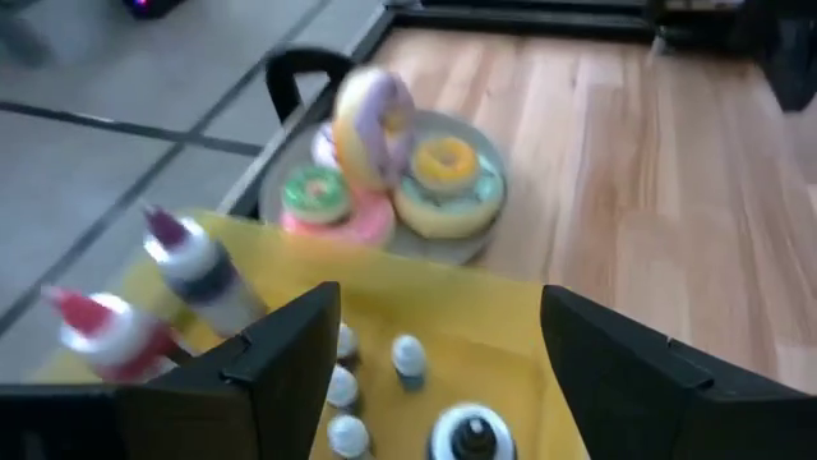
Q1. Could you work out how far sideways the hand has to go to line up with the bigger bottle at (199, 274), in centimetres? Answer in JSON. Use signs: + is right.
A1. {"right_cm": -11.8}

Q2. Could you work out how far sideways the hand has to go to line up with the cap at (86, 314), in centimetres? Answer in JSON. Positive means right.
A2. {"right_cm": -14.7}

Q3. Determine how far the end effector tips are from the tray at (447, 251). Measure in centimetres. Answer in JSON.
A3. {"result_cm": 18.7}

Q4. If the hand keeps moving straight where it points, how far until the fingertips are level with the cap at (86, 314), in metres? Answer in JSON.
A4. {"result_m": 0.053}

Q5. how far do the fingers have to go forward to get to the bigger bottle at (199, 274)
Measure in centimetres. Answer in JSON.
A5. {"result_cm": 9.3}

